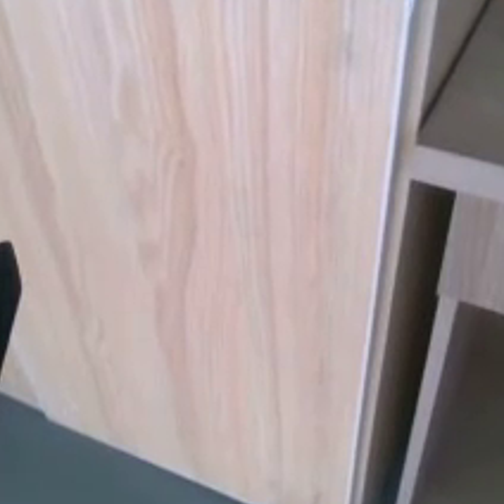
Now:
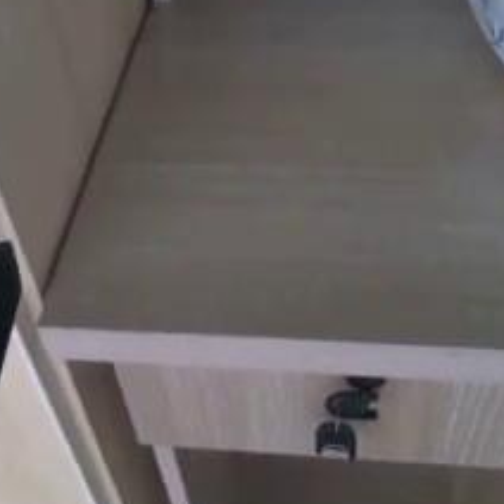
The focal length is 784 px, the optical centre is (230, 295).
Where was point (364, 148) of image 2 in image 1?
out of view
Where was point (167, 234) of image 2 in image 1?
out of view
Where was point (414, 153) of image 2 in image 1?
out of view
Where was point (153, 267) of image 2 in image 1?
out of view
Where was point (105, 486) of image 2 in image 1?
[381, 332]
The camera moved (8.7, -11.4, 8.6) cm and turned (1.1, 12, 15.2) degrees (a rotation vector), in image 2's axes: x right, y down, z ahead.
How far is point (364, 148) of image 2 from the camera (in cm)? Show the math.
Match in image 1: out of view, so can't triangulate
Depth: about 48.5 cm
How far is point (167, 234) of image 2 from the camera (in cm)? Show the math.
Match in image 1: out of view, so can't triangulate
Depth: about 44.9 cm
